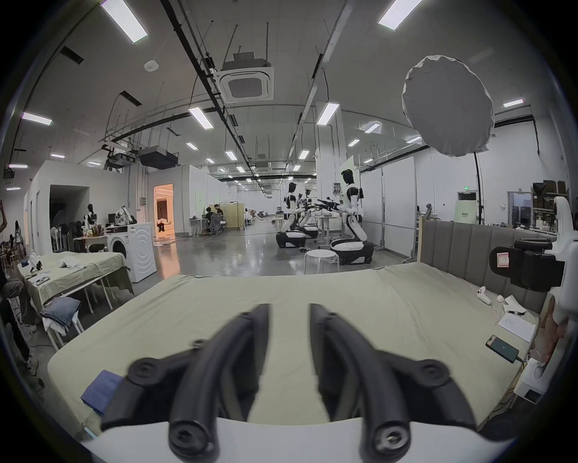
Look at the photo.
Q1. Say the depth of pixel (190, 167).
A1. 618.3 cm

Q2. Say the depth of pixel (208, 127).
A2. 394.9 cm

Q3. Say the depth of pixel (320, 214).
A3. 429.1 cm

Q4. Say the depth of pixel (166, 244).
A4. 493.4 cm

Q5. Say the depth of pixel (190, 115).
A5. 338.5 cm

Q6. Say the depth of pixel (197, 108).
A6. 289.7 cm

